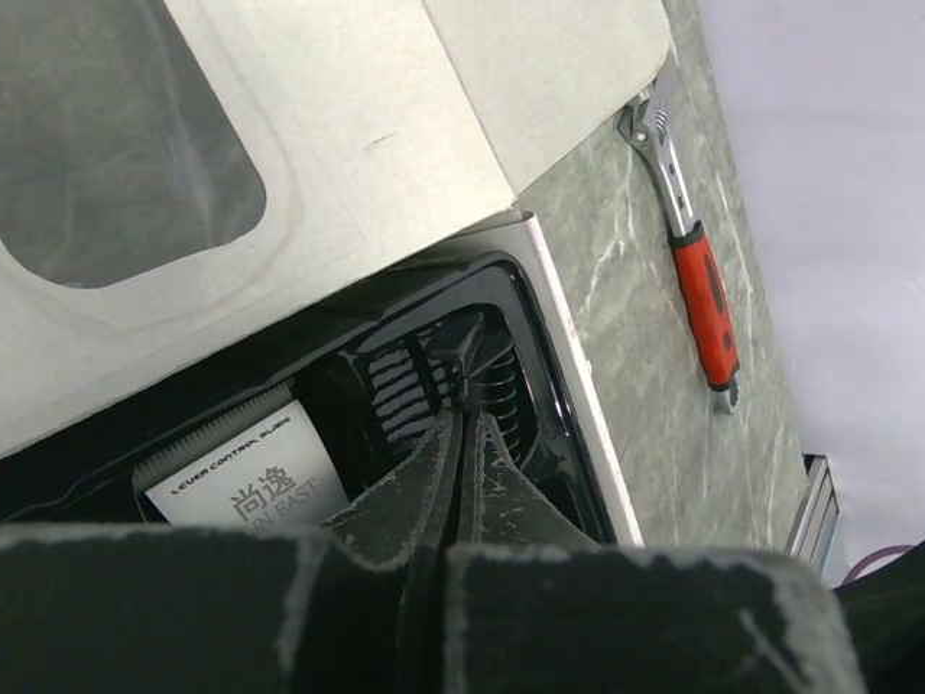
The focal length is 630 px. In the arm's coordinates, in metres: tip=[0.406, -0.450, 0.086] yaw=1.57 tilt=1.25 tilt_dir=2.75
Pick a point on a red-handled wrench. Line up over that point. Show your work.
Red-handled wrench: at (648, 112)
Where the gripper would land: (313, 431)
Offset right in the picture ≈ 0.176 m
Offset up in the picture ≈ 0.179 m
Picture right, in the arm's axes = (cos(yaw), sin(yaw)) = (cos(1.57), sin(1.57)) = (0.001, 1.000)
Picture up, in the arm's axes = (-sin(yaw), cos(yaw)) = (-1.000, 0.001)
Move = offset right × picture right + offset up × picture up = 0.176 × (0.001, 1.000) + 0.179 × (-1.000, 0.001) = (-0.179, 0.176) m
Target = tip + move = (0.406, -0.450) + (-0.179, 0.176) = (0.227, -0.274) m
Length of the move = √((-0.179)² + 0.176²) = 0.251 m
Lined up to begin with (within 0.02 m)? 0.251 ≥ 0.02, so no
